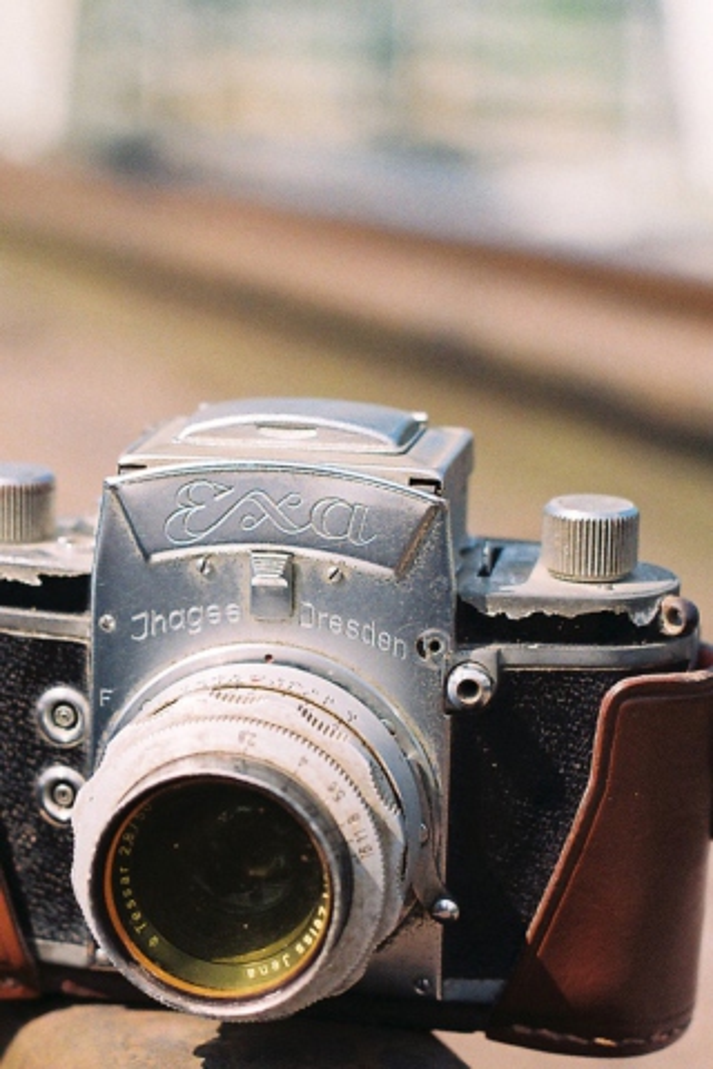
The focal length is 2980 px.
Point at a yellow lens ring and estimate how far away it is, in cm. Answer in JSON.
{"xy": [197, 965], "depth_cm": 49.4}
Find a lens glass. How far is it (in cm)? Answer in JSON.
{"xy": [217, 889], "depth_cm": 50.5}
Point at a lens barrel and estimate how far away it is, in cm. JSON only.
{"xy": [248, 845], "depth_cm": 50.5}
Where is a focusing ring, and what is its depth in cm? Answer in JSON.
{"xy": [288, 776], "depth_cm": 47.4}
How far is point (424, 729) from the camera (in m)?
0.514
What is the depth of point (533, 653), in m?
0.515
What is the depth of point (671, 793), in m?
0.521
